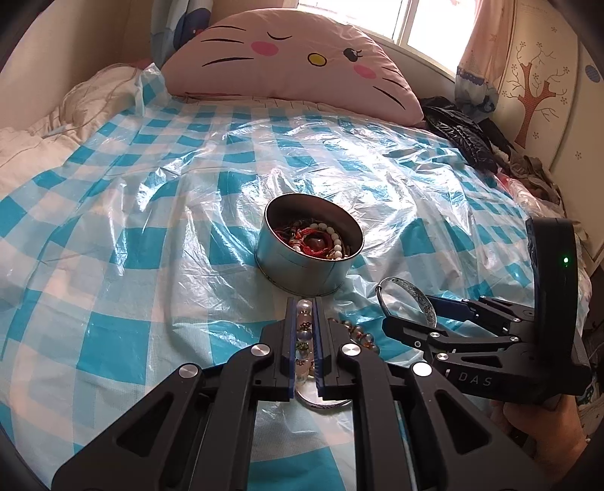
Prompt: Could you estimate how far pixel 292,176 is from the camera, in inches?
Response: About 13.8 in

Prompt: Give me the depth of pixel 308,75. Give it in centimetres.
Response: About 67.9 cm

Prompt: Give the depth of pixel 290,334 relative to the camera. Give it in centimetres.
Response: About 8.8 cm

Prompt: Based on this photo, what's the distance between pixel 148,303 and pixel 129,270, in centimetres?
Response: About 4.4 cm

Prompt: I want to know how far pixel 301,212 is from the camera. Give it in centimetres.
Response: About 25.4 cm

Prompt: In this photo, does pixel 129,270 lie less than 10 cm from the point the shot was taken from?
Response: No

